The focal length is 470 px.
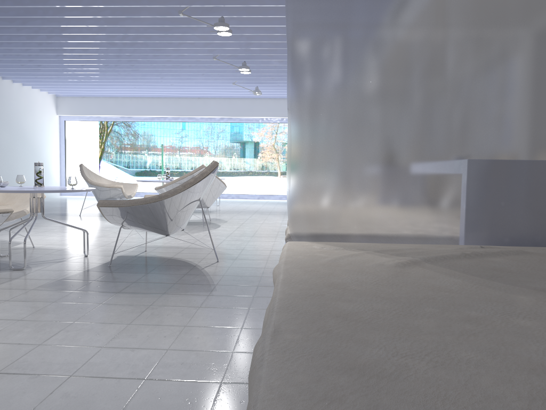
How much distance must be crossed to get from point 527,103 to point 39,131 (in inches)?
438

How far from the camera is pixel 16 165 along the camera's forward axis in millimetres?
10086

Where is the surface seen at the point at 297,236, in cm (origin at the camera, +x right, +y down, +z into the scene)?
(10, 14, 202)

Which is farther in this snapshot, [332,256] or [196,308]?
[196,308]

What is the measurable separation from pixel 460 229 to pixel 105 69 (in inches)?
322

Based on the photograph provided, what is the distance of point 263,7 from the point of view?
213 inches

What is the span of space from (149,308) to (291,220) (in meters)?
0.86

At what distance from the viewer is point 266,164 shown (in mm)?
13262

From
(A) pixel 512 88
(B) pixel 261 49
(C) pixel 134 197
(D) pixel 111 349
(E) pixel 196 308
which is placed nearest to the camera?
(D) pixel 111 349

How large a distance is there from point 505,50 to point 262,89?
864cm

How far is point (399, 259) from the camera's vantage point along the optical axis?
1466 mm

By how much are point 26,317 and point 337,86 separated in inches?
68.2

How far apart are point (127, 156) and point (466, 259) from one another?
12975mm

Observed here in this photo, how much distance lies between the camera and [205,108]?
452 inches

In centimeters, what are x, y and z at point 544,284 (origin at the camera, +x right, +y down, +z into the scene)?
(70, 20, 122)

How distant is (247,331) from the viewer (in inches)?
79.2

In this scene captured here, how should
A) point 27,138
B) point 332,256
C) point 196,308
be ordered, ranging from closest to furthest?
point 332,256, point 196,308, point 27,138

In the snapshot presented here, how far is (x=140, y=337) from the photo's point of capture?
192 cm

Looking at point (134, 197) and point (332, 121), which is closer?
point (332, 121)

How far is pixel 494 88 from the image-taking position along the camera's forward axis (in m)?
1.97

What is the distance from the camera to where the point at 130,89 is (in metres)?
10.8

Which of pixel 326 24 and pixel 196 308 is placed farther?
pixel 196 308

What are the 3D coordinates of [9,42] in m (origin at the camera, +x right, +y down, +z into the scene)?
(-3.90, -2.41, 7.01)
